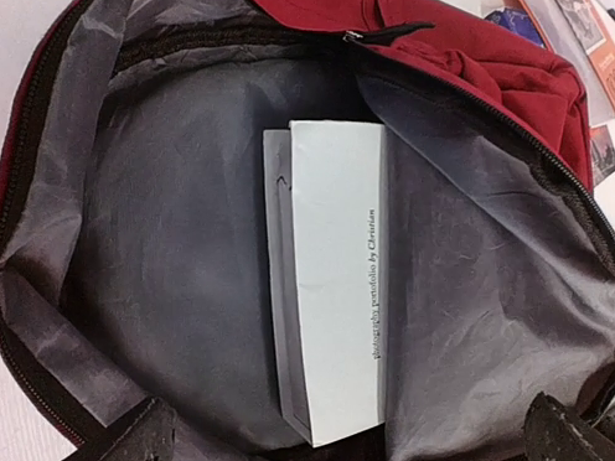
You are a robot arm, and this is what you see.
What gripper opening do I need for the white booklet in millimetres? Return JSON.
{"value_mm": 60}
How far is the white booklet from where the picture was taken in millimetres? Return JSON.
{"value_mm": 211}
